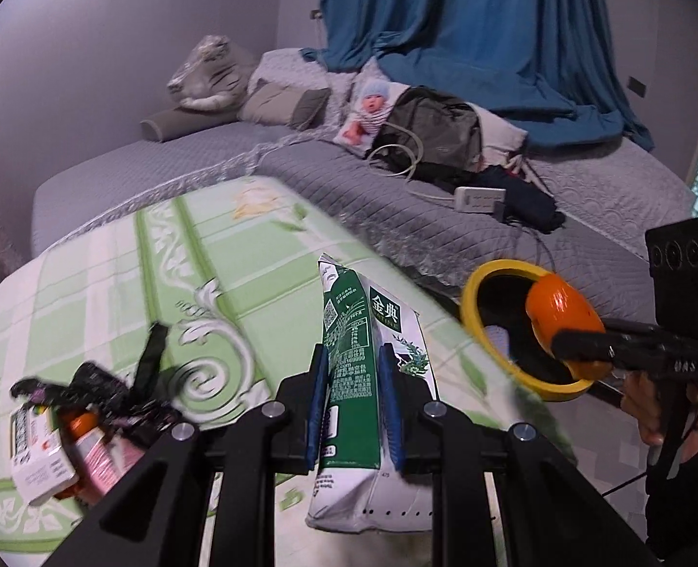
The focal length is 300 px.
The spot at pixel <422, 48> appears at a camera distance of 117.3 cm.
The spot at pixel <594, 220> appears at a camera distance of 98.7 cm.
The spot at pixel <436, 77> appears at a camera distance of 113.8 cm.
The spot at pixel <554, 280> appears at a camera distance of 15.8 cm.
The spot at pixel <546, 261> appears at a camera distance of 72.5 cm.
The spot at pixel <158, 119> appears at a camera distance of 123.8 cm.
